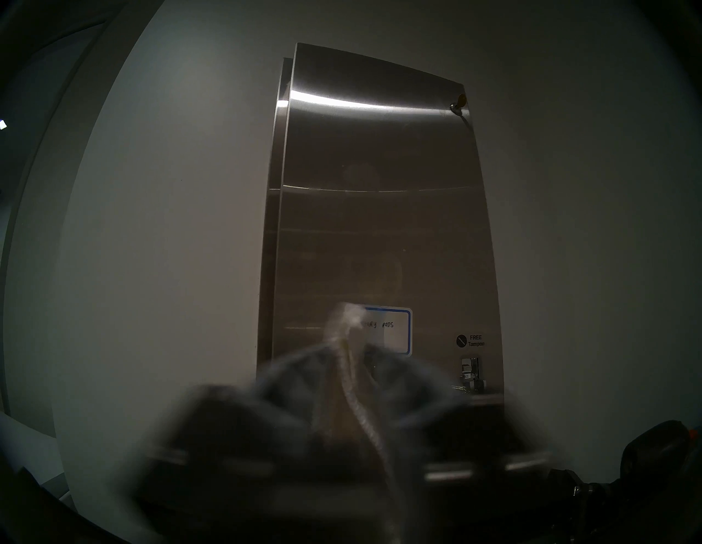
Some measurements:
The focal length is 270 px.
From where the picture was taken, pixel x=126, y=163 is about 35.5 cm away.
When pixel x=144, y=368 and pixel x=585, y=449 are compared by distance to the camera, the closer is pixel x=144, y=368.
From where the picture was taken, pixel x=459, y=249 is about 37.1 cm away.
